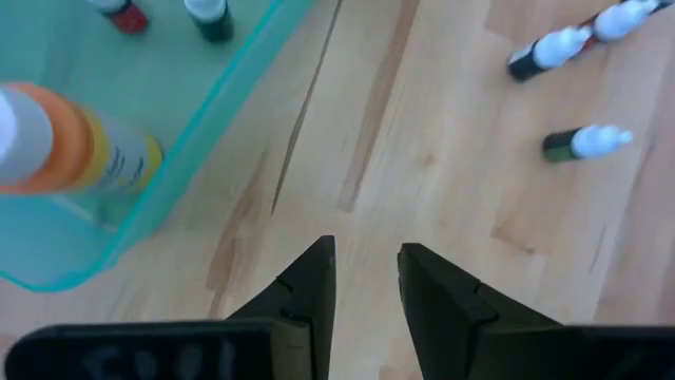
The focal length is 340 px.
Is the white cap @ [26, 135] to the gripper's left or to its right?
left
